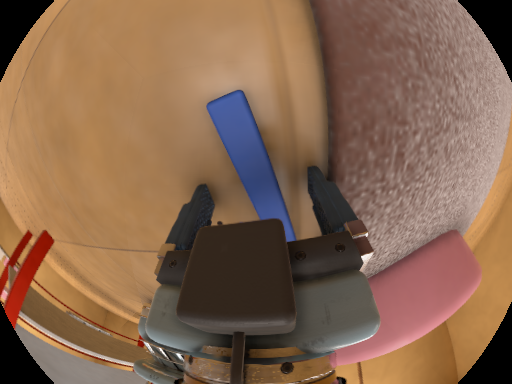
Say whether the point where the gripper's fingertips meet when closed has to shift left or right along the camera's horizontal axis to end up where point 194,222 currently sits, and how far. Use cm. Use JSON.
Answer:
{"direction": "left", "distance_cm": 4.6}

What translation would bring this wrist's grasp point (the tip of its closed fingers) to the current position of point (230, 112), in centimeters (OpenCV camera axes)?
(-2.0, -5.2, -4.9)

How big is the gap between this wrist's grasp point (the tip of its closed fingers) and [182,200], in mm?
82

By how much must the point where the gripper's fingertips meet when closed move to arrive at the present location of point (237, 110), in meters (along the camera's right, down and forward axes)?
(-0.015, -0.053, -0.050)

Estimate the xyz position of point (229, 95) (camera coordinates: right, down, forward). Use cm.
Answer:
(-1.8, -6.7, 10.3)

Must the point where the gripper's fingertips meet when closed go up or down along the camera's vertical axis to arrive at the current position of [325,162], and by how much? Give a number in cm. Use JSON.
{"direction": "up", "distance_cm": 2.2}

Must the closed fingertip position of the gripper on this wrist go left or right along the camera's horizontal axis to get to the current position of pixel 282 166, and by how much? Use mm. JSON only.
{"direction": "right", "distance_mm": 22}

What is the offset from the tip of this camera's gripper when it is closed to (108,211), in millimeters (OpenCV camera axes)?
(-223, 34, 24)

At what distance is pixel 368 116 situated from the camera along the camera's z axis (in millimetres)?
99

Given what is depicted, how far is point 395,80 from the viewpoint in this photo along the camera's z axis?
78 mm

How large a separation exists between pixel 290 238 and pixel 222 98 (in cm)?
16.0

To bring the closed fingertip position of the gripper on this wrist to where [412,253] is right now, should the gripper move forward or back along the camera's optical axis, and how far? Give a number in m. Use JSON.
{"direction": "forward", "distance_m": 0.071}

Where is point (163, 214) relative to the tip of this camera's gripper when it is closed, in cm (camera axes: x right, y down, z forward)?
(-11.4, 3.2, 2.2)

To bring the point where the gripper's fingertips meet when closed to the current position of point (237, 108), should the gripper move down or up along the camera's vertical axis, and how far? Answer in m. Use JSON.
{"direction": "up", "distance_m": 0.054}

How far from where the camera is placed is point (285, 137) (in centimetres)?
13.0

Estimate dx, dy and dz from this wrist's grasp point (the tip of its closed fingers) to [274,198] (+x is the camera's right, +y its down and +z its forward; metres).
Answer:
(0.015, 0.011, -0.005)

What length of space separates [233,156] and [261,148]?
0.90 inches

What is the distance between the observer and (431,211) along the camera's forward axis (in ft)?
0.53

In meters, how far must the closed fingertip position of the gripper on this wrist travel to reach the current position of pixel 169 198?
0.10

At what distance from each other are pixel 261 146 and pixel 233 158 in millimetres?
24
